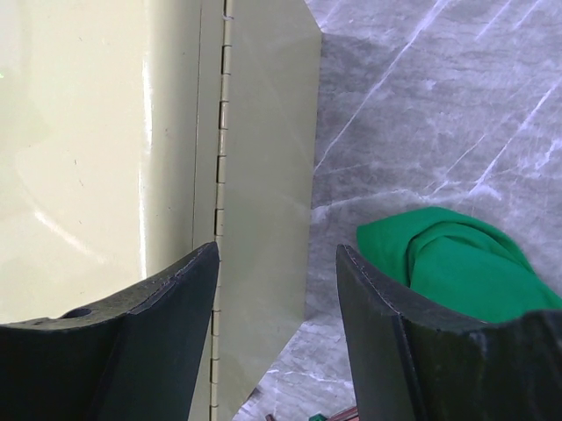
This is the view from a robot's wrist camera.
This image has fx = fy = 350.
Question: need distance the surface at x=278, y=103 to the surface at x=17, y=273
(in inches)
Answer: 7 inches

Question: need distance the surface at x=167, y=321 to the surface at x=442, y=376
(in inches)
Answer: 3 inches

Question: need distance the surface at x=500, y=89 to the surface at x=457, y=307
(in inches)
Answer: 7 inches

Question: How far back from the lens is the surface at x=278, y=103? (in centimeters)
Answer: 23 centimeters

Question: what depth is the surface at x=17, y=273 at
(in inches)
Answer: 7 inches

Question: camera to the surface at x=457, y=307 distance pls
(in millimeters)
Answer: 244 millimeters

